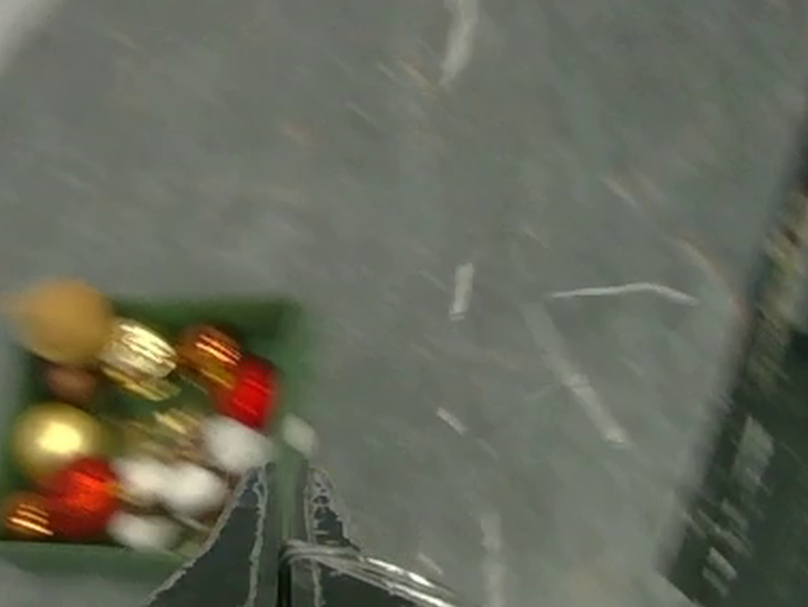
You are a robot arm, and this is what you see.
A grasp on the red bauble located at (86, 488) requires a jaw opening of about 45 mm.
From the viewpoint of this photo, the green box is 642 mm away.
